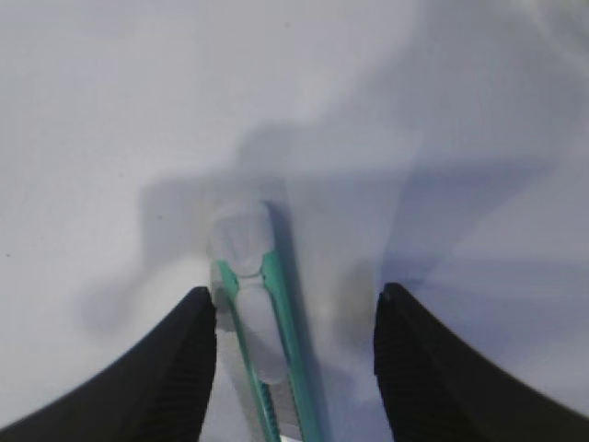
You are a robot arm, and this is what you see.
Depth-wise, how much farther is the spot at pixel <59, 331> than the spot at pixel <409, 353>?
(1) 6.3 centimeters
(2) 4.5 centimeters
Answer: (2)
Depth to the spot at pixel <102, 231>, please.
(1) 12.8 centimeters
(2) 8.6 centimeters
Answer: (1)
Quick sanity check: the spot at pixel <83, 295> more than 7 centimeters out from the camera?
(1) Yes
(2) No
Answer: (1)
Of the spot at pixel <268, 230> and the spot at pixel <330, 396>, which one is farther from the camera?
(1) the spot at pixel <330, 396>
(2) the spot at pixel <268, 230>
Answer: (1)
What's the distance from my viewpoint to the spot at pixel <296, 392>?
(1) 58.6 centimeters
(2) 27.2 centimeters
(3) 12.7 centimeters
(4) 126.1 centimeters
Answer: (3)
